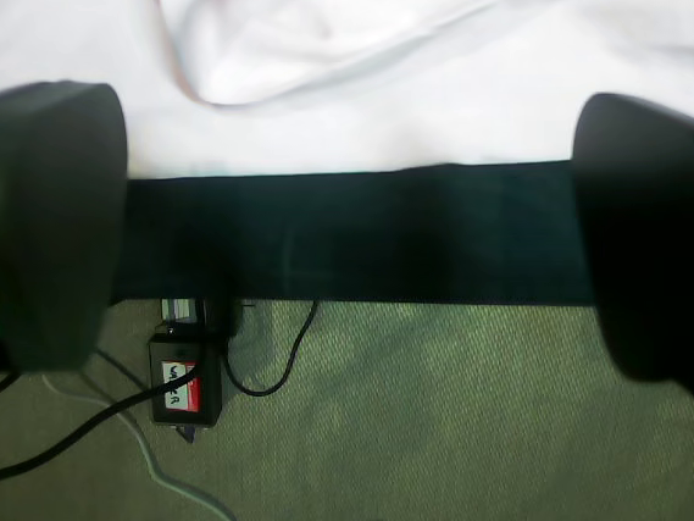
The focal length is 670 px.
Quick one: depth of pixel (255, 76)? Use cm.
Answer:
Roughly 16.1 centimetres.
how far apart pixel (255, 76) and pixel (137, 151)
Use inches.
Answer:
The distance is about 1.8 inches.
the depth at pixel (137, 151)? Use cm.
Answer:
Estimated at 18.6 centimetres.
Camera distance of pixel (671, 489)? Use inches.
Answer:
The camera is 39.1 inches from pixel (671, 489).
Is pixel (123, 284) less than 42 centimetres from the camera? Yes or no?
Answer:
Yes
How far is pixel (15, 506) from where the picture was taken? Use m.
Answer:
Somewhere near 1.087 metres.
